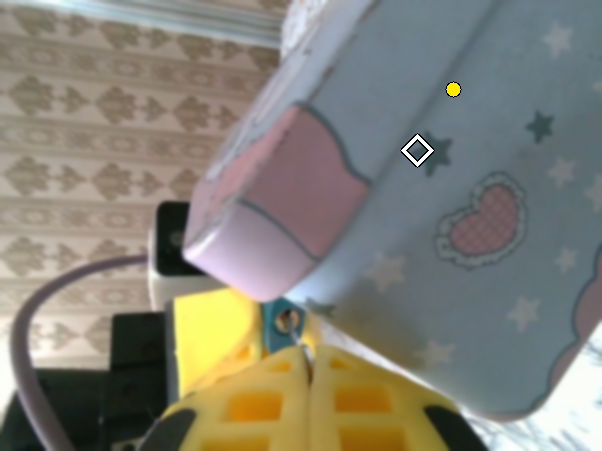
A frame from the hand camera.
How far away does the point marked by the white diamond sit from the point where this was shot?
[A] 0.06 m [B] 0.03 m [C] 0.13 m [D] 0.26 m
A
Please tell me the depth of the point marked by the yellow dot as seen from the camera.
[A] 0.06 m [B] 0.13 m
A
